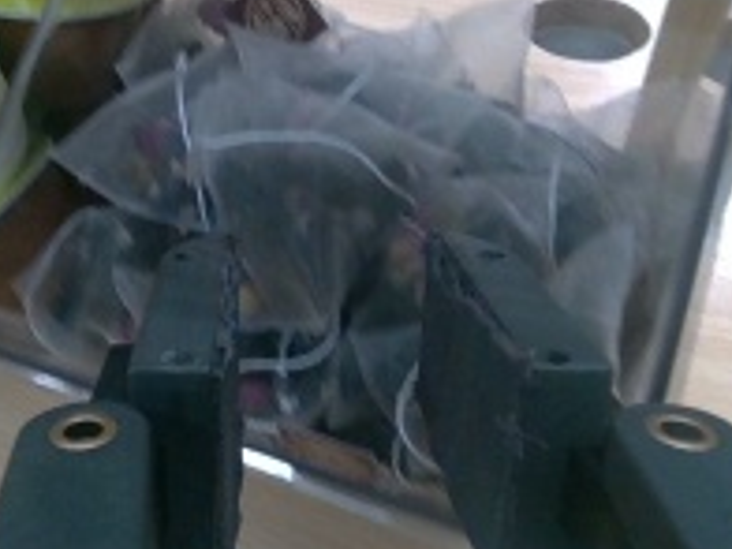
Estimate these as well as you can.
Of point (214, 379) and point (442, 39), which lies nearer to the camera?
point (214, 379)
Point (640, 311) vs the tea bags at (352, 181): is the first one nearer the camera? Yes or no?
yes
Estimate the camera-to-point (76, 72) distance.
18.1 cm
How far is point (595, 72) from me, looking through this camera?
31.7 cm
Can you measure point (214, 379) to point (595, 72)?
27.7 cm
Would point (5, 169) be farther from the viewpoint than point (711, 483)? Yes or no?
yes
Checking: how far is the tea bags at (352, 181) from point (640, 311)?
6.3 cm
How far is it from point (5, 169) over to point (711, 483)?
15.4 cm
